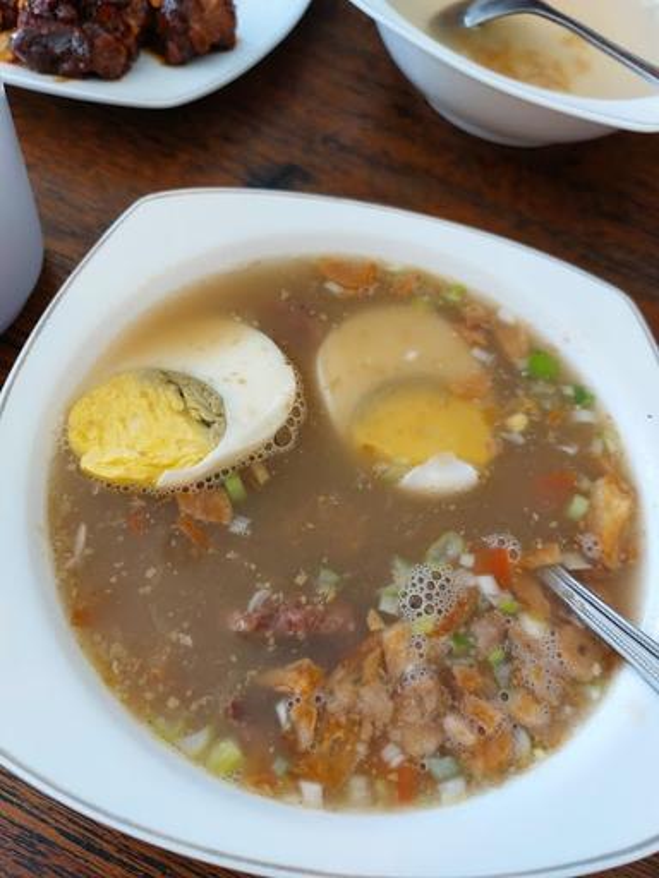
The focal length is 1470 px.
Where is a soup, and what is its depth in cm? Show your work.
Pixel: (349, 535)
Opposite edges: (55, 458), (627, 613)
Apparent size = √((627 − 55)² + (613 − 458)²) = 593 px
Actual size ≈ 13.6 cm
Distance from the camera = focal length × actual size ÷ apparent size = 1470 × 13.6 ÷ 593 = 33.7 cm
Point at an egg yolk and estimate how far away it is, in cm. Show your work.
Pixel: (136, 431)
Opposite edges: (67, 427), (215, 438)
Apparent size = √((215 − 67)² + (438 − 427)²) = 148 px
Actual size ≈ 3.4 cm
Distance from the camera = focal length × actual size ÷ apparent size = 1470 × 3.4 ÷ 148 = 33.8 cm
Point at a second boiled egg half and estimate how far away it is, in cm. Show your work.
Pixel: (187, 408)
Opposite edges: (72, 448), (294, 371)
Apparent size = √((294 − 72)² + (448 − 371)²) = 235 px
Actual size ≈ 5.5 cm
Distance from the camera = focal length × actual size ÷ apparent size = 1470 × 5.5 ÷ 235 = 34.4 cm
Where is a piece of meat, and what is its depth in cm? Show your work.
Pixel: (294, 618)
Opposite edges: (229, 619), (354, 616)
Apparent size = √((354 − 229)² + (619 − 616)²) = 125 px
Actual size ≈ 2.8 cm
Distance from the camera = focal length × actual size ÷ apparent size = 1470 × 2.8 ÷ 125 = 32.9 cm
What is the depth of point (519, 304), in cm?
37.7
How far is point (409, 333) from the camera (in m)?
0.376
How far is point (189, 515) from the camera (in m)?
0.338
